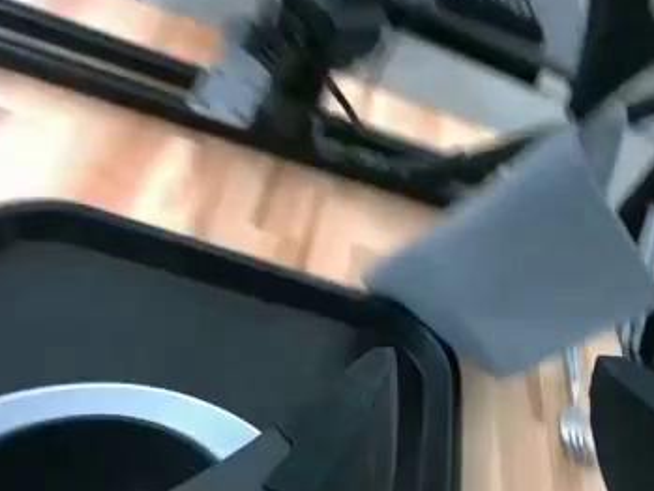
Looking at this photo, is point (252, 62) farther from the camera than point (310, 446)? Write 1 for yes and 0 for no.
=> 1
Looking at this photo, is point (639, 426) farther from the camera than point (490, 431)? Write 1 for yes and 0 for no.
=> 0
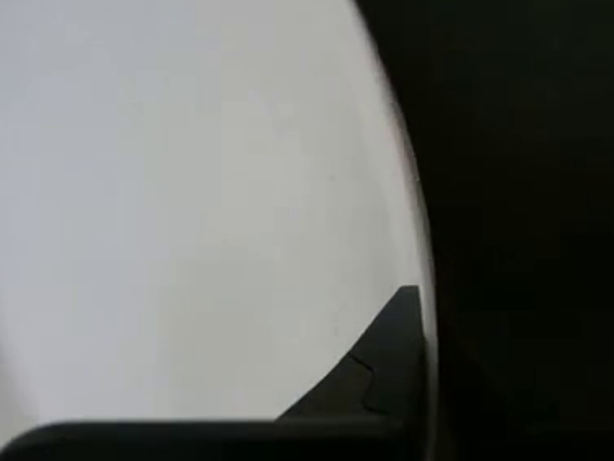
Looking at this photo, is point (282, 377) farther from the camera than point (359, 395)? Write 1 for yes and 0 for no.
=> 1
Looking at this photo, is point (137, 119) farther from the camera than point (342, 114)? Write 1 for yes and 0 for no.
=> 1
